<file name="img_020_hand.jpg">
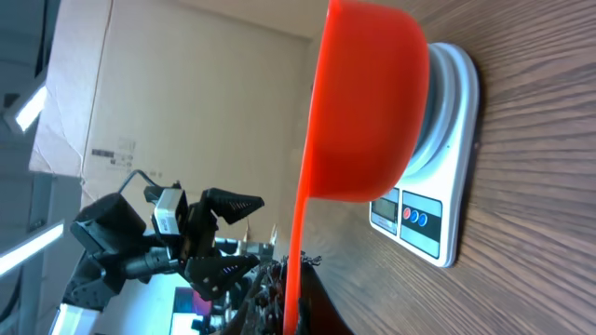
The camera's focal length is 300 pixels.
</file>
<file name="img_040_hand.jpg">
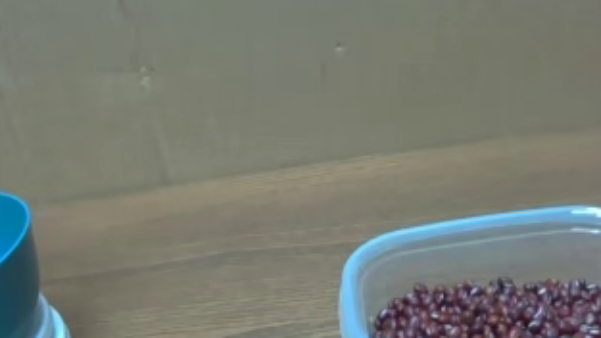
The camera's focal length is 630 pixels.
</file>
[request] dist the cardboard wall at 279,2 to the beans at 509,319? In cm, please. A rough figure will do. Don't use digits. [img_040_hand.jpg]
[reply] thirty-seven centimetres
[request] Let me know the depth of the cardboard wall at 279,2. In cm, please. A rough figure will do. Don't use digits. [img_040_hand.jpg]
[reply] fifty-seven centimetres
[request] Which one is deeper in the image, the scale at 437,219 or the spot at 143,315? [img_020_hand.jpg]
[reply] the spot at 143,315
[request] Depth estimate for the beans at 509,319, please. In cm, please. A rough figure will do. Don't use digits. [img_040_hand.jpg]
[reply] thirty-one centimetres
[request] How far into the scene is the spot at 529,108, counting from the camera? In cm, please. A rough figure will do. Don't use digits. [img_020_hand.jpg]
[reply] twenty-three centimetres
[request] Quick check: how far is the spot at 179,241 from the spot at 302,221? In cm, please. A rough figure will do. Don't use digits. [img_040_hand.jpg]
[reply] eleven centimetres
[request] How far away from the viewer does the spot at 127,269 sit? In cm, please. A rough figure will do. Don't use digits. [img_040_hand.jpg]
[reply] fifty centimetres
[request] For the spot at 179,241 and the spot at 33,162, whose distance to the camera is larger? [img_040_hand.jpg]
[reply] the spot at 33,162
